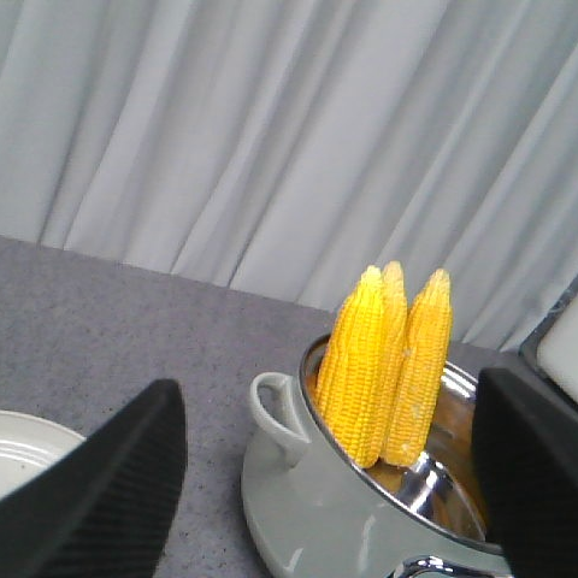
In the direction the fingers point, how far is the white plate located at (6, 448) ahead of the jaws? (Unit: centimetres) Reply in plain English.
The gripper's remaining advance to be level with the white plate located at (6, 448) is 25.3 centimetres.
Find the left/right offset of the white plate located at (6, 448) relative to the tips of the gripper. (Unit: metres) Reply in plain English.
The side offset from the fingertips to the white plate located at (6, 448) works out to 0.224 metres left.
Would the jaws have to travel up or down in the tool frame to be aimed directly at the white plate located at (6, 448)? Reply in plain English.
To aim directly at the white plate located at (6, 448), the end effector must shift, in its own frame, down.
